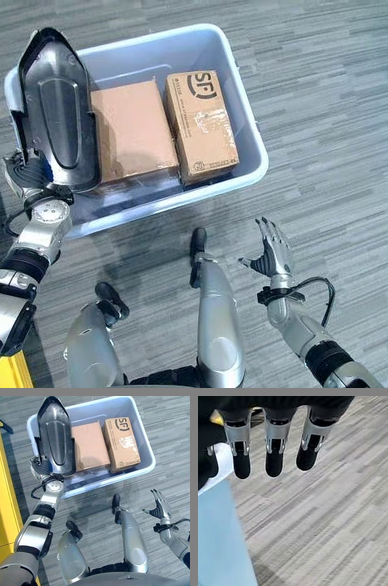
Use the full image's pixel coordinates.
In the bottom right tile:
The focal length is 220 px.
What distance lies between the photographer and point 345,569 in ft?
2.439

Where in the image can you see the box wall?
(217, 545)

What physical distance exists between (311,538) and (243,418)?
2.648ft

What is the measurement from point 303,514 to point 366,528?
0.274 m

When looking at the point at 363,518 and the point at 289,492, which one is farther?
the point at 289,492

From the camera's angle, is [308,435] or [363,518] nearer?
[308,435]

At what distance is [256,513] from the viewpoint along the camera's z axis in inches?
43.33

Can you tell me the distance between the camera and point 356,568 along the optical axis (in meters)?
0.740

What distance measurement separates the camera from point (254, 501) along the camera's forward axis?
3.952 feet

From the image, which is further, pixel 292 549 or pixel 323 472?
pixel 323 472

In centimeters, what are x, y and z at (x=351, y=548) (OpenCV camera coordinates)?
(20.9, 20.8, 81.5)

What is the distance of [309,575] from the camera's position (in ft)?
2.427

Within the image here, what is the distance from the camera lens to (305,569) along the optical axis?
2.513 ft

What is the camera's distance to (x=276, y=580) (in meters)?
0.742

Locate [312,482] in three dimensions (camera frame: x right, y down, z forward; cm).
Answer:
(10.6, -4.6, 125.7)

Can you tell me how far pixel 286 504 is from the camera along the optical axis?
3.676ft

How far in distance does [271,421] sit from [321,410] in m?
0.055

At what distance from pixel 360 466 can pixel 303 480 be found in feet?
1.014
